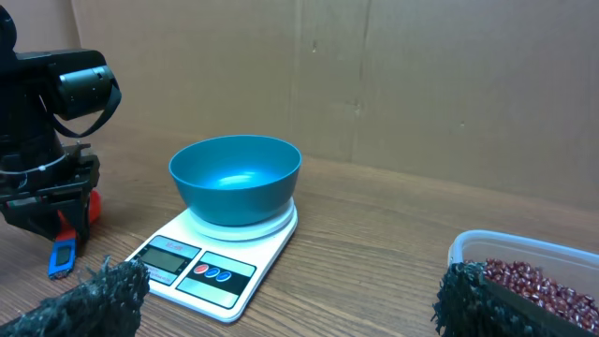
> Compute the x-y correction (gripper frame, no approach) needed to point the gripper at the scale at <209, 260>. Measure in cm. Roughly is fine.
10 centimeters to the left / 17 centimeters down.
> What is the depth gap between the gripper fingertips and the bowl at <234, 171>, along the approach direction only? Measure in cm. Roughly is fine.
Approximately 35 centimeters.
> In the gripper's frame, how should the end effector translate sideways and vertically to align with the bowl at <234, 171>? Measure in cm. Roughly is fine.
10 centimeters to the left / 13 centimeters down.
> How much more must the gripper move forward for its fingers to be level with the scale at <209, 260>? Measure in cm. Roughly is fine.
Approximately 19 centimeters.
